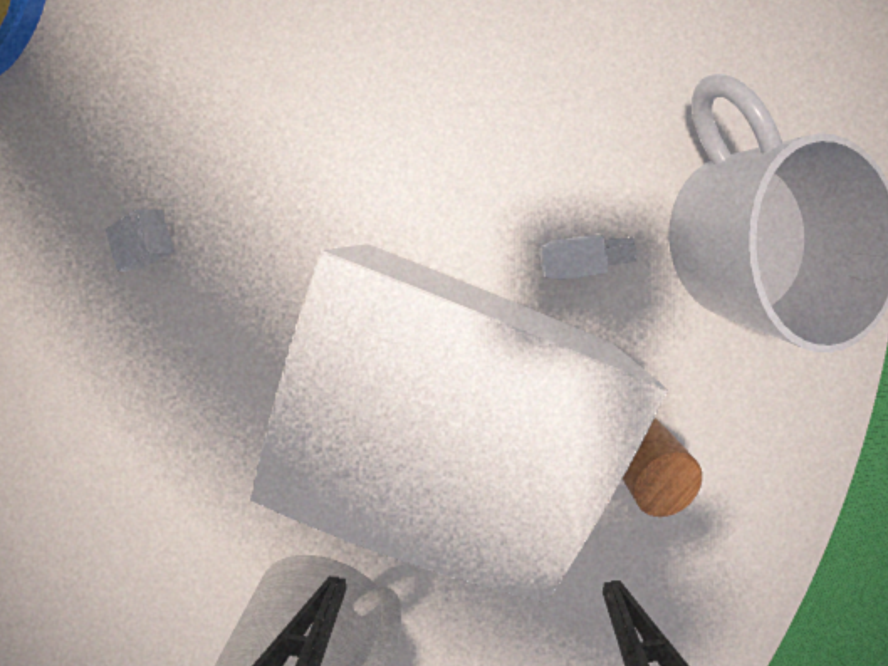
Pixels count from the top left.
the mug near 801,228 L/R of the jaws = Right
the cylinder horizontal side vs hand = Right
the cube near 140,239 depth along approach from the jaw tips = 0.088 meters
gap fingertips the plug = 0.148 meters
hand lateral shift for the mug near 341,656 = Left 0.066 meters
fingertip-to-box near 449,423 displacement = Left 0.009 meters, then up 0.040 meters, then forward 0.038 meters
